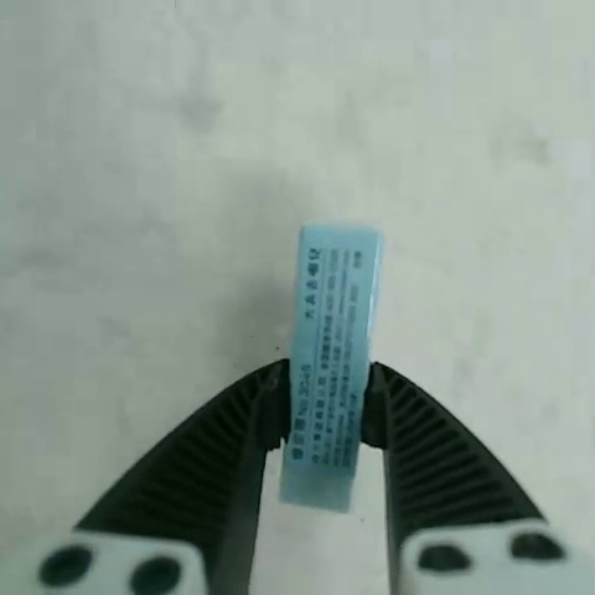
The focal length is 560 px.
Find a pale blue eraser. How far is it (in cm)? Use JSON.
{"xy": [335, 291], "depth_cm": 11.9}
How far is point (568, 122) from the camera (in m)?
0.139
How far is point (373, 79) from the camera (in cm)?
13.8
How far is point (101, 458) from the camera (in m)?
0.143
